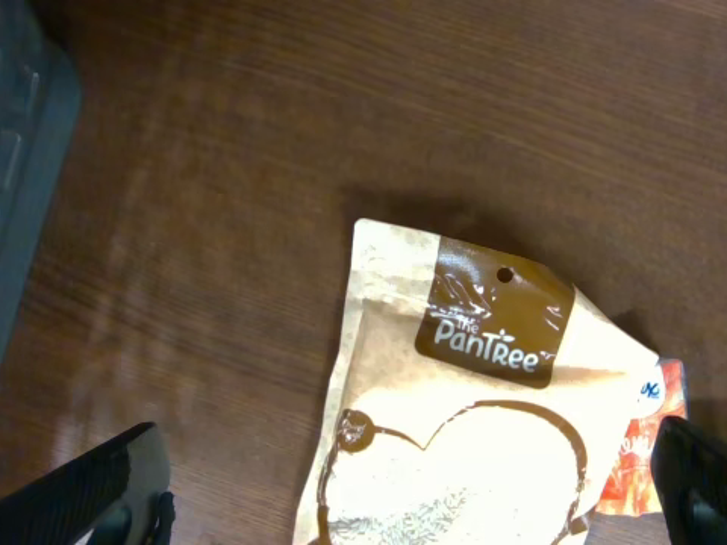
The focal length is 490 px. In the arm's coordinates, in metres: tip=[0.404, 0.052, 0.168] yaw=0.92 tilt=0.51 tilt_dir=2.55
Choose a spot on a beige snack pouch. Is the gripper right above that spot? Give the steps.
Beige snack pouch: pixel (488, 373)
Spot straight below the gripper: (421, 356)
Error right in the picture ≈ 0.033 m
Error up in the picture ≈ -0.007 m
Picture right, in the arm's axes = (cos(yaw), sin(yaw)) = (cos(0.92), sin(0.92)) = (0.606, 0.796)
Picture up, in the arm's axes = (-sin(yaw), cos(yaw)) = (-0.796, 0.606)
Move = error right × picture right + error up × picture up = 0.033 × (0.606, 0.796) + (-0.007) × (-0.796, 0.606) = (0.026, 0.022) m
Target = tip + move = (0.404, 0.052) + (0.026, 0.022) = (0.430, 0.074) m
Length of the move = √(0.026² + 0.022²) = 0.034 m
Lined up (within 0.02 m)? 0.034 ≥ 0.02, so no
